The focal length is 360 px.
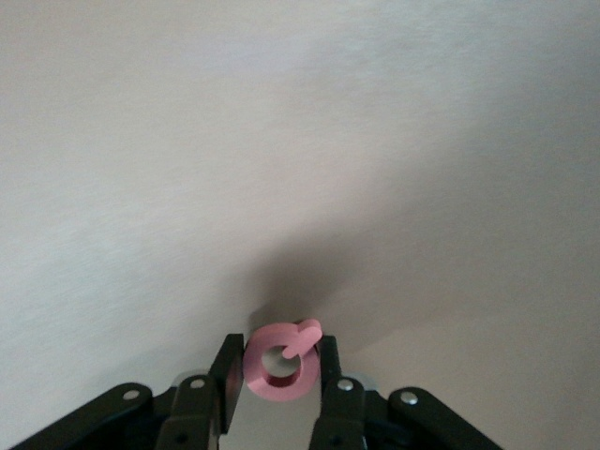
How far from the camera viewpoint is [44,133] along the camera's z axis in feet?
0.49

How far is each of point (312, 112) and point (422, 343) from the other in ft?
0.38

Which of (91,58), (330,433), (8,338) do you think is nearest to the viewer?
(330,433)

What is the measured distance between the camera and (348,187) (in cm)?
15.5

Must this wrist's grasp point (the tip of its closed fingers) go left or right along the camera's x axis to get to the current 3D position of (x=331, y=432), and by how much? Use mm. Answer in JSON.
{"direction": "right", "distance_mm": 17}

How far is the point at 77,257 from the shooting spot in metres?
0.16

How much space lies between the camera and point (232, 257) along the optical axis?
0.524 ft

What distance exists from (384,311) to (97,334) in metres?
0.13

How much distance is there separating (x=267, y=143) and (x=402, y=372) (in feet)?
0.40

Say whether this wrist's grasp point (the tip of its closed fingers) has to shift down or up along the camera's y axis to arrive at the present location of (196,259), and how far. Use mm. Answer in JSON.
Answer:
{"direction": "up", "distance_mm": 49}

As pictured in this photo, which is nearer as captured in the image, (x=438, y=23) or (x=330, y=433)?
(x=330, y=433)

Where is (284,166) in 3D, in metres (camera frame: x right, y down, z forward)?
(-0.008, -0.026, 0.153)

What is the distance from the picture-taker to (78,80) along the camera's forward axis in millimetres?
145

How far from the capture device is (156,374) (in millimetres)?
170

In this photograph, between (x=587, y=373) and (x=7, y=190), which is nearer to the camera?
(x=7, y=190)

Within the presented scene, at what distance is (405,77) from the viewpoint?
5.80 inches

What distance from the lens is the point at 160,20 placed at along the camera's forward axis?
0.14 m

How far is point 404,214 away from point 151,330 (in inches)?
4.93

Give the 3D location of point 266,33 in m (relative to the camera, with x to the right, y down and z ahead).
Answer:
(-0.014, -0.078, 0.143)

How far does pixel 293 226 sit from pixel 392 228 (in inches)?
1.69

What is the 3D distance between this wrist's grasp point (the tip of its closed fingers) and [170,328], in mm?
53

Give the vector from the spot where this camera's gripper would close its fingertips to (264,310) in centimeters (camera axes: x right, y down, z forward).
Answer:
(-0.7, -2.5, 0.0)

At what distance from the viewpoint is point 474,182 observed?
0.15 m

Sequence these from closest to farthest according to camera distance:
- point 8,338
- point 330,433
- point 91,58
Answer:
point 330,433 < point 91,58 < point 8,338

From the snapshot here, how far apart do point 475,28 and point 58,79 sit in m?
0.17

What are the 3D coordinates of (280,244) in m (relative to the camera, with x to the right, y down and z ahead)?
(-0.010, 0.007, 0.159)
